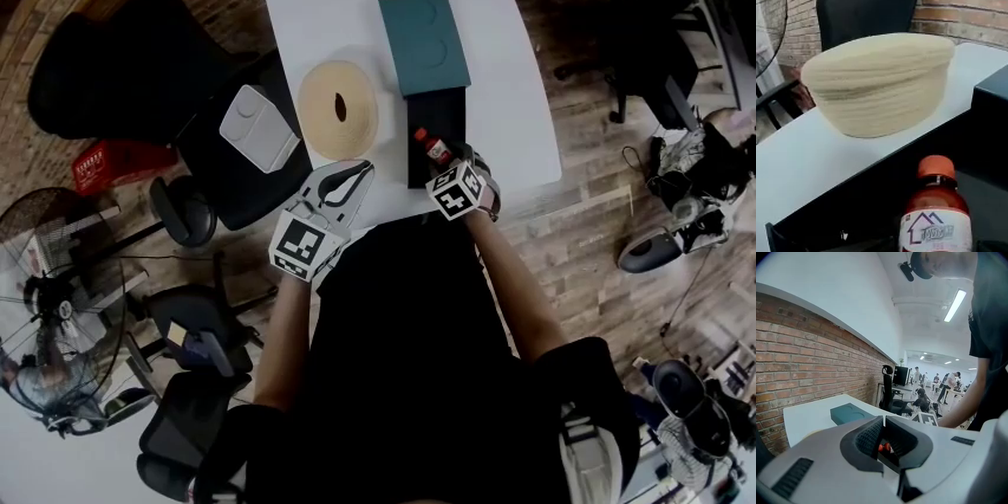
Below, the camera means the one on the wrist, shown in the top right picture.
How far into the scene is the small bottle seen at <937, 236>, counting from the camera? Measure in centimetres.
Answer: 8
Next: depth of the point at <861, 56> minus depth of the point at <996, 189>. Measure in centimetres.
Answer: 5
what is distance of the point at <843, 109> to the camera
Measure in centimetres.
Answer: 21
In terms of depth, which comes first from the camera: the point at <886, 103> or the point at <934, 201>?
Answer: point at <934, 201>
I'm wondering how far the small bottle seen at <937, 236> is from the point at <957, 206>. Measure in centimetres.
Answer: 2
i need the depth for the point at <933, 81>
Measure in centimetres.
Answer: 23
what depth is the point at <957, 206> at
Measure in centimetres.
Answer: 9
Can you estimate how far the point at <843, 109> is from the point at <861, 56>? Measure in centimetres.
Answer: 6
